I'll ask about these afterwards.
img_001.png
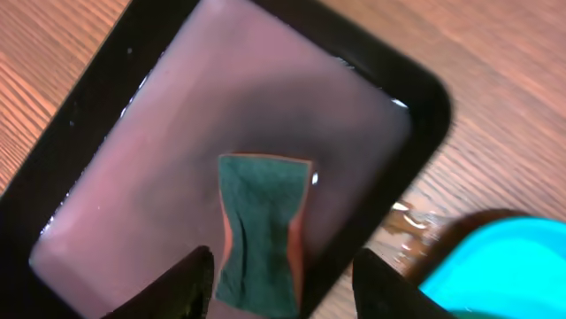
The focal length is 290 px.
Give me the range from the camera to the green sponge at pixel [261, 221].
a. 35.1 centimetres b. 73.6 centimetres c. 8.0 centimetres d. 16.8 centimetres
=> d.
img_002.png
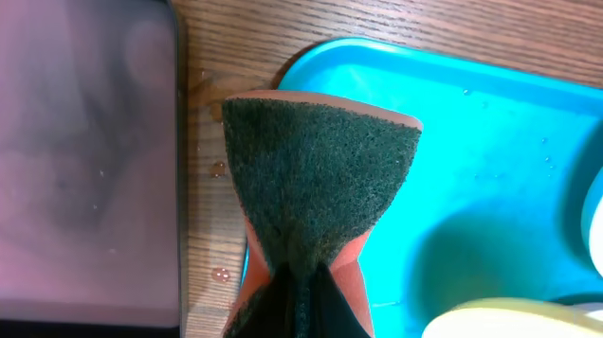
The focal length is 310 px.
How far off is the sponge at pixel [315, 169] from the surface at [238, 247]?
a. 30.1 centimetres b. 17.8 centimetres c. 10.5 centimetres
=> b.
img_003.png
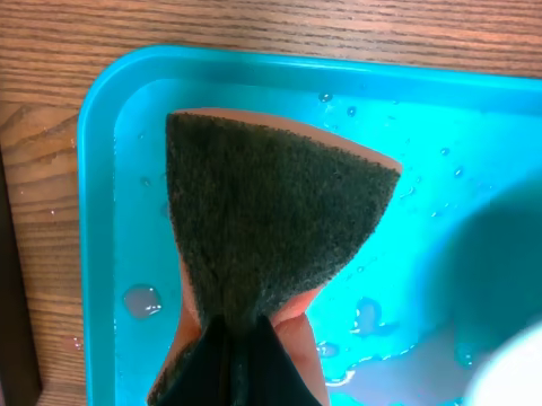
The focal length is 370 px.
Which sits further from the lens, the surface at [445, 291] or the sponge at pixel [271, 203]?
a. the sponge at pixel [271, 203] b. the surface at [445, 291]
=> b.
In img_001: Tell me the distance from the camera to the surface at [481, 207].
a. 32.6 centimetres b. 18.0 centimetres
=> b.
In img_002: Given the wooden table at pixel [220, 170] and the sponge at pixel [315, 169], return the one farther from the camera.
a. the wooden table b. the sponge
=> a.
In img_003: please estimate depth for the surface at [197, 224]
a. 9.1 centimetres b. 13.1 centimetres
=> a.
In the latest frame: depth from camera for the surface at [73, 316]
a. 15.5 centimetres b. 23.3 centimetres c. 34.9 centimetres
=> b.
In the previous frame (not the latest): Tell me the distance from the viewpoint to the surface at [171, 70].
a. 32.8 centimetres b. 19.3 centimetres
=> b.
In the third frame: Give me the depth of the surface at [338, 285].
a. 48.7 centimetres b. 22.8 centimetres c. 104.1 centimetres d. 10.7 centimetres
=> b.
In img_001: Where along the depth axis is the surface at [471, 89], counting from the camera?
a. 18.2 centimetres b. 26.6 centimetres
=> a.
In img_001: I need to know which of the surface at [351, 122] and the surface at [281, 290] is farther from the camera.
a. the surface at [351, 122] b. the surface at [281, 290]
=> a.
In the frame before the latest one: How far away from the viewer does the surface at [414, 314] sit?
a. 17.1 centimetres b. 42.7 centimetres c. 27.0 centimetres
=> c.
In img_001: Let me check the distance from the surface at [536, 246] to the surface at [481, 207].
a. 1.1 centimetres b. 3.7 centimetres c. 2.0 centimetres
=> b.
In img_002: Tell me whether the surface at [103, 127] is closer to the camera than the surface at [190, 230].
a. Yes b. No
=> a.
